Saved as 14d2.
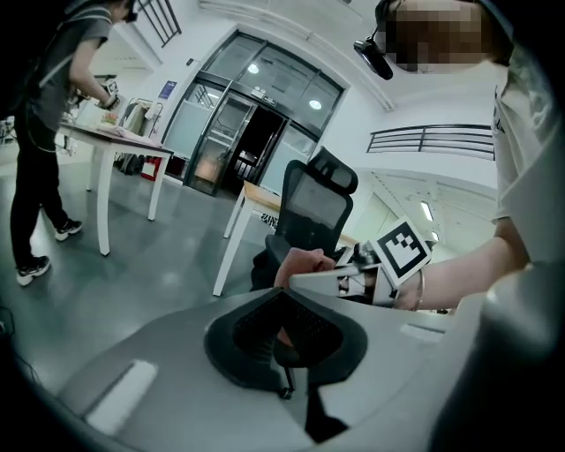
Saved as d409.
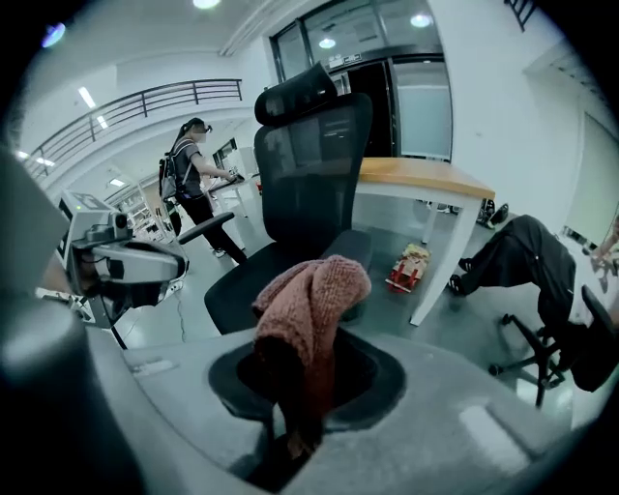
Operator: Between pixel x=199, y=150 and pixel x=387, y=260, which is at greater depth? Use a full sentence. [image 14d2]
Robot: Between pixel x=199, y=150 and pixel x=387, y=260, the greater distance from the camera belongs to pixel x=199, y=150.
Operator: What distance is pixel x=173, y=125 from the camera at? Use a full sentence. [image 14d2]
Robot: Pixel x=173, y=125 sits 204.1 cm from the camera.
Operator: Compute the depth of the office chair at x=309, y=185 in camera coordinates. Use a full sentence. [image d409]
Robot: Looking through the camera, the office chair at x=309, y=185 is about 48.1 cm away.
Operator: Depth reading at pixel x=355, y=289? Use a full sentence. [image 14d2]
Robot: From where the picture was taken, pixel x=355, y=289 is about 14.2 cm away.
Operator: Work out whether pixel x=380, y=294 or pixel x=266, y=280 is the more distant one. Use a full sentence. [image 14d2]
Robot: Comparing how far pixel x=380, y=294 and pixel x=266, y=280 are from the camera, the farther is pixel x=266, y=280.
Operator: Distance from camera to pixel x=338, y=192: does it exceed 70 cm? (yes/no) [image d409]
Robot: no
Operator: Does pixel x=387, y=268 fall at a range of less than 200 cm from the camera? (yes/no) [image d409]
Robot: yes
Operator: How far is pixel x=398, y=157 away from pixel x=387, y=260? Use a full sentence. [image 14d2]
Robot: The estimated distance from pixel x=387, y=260 to pixel x=398, y=157 is 338.4 cm.
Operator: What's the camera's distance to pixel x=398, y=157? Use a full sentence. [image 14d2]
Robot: In camera coordinates, pixel x=398, y=157 has a depth of 211.0 cm.
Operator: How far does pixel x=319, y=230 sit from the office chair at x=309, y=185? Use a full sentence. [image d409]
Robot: distance from the office chair at x=309, y=185 to pixel x=319, y=230 is roughly 16.6 cm
